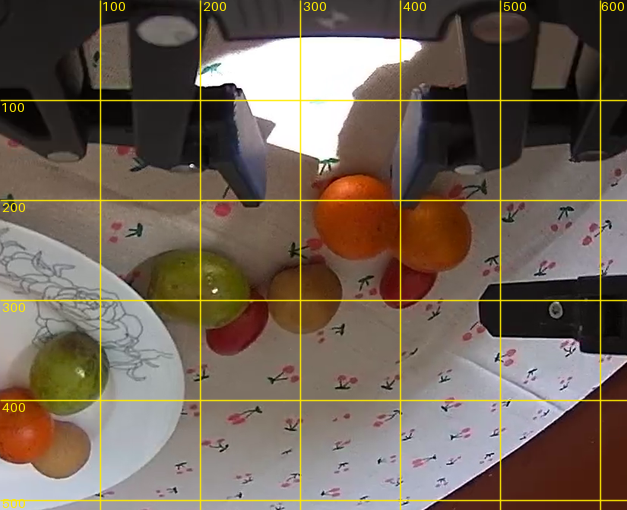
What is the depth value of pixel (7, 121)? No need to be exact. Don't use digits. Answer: eight centimetres
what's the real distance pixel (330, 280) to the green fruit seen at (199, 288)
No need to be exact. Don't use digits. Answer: five centimetres
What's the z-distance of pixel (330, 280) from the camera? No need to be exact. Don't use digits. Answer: twenty-one centimetres
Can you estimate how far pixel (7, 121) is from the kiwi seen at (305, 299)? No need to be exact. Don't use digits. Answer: fourteen centimetres
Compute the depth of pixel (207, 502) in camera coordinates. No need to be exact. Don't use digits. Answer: thirty-three centimetres
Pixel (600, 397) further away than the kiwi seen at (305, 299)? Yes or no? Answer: yes
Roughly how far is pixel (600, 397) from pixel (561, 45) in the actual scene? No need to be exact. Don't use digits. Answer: thirty centimetres
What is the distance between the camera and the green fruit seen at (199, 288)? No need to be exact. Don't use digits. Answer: nineteen centimetres
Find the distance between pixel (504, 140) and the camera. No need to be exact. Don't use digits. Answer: eight centimetres
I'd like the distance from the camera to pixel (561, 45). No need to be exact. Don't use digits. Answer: eighteen centimetres
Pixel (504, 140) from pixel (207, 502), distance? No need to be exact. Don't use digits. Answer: thirty-two centimetres
